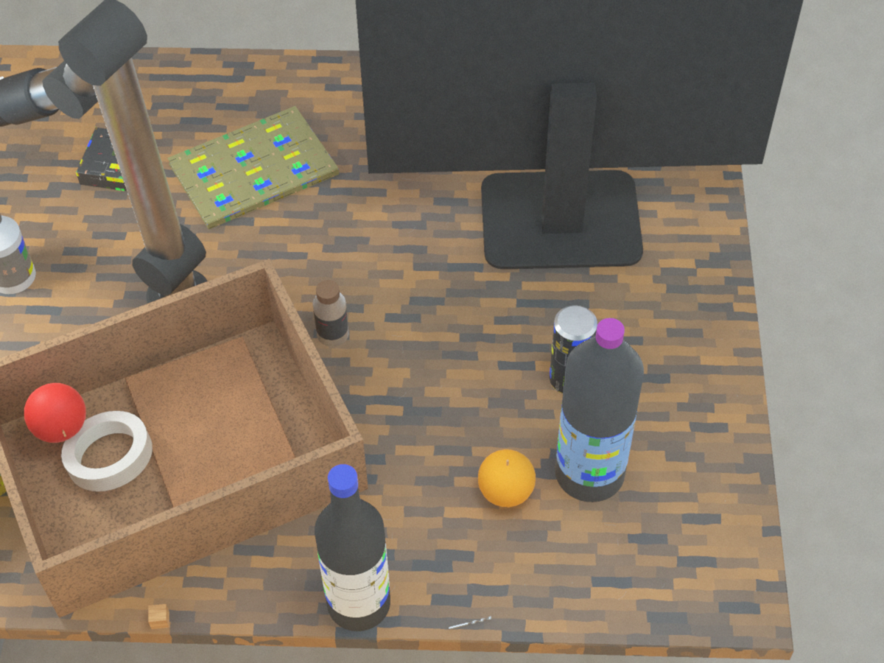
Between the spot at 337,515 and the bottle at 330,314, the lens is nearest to the spot at 337,515.
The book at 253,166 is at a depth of 215 cm.
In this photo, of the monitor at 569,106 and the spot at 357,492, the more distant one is the monitor at 569,106.
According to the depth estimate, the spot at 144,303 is 203 cm from the camera.
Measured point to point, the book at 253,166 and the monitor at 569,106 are 52 cm apart.
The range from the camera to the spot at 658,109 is 192 cm.
